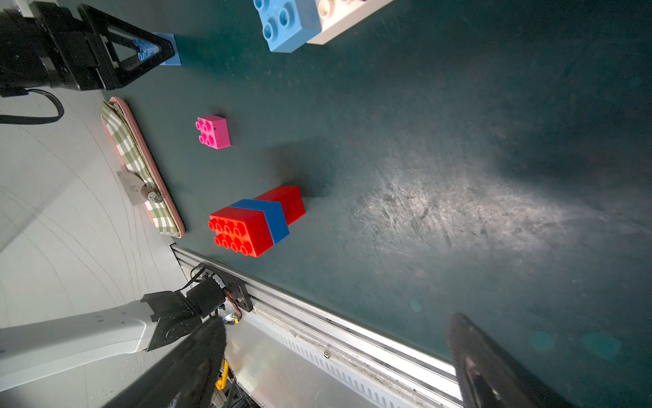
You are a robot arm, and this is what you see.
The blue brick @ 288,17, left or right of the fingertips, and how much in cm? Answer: 2.5 cm left.
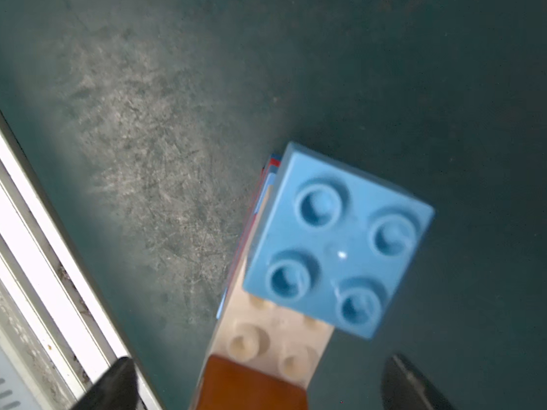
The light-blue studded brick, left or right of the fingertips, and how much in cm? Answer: 2.1 cm right.
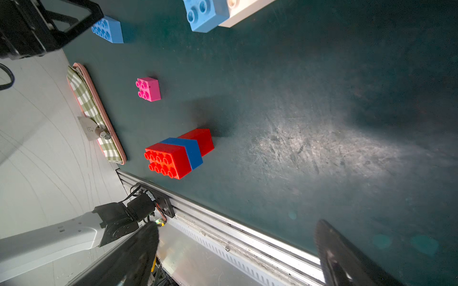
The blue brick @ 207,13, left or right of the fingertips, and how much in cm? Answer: 2.1 cm left.
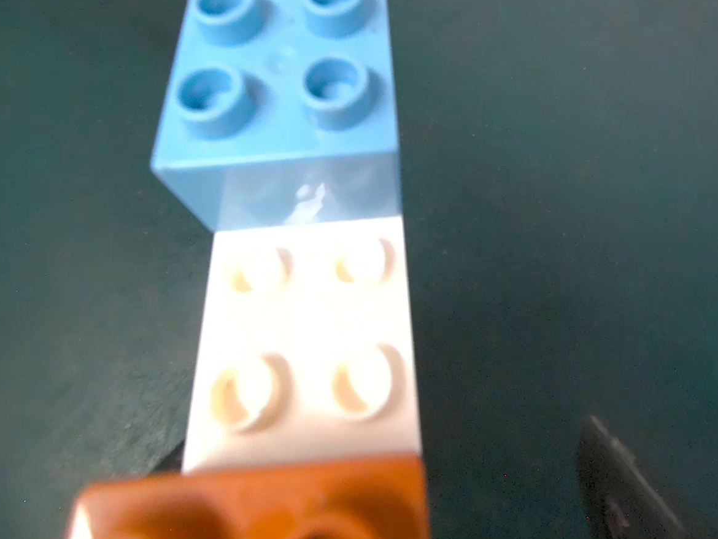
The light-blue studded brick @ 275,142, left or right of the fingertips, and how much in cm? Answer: 1.6 cm left.
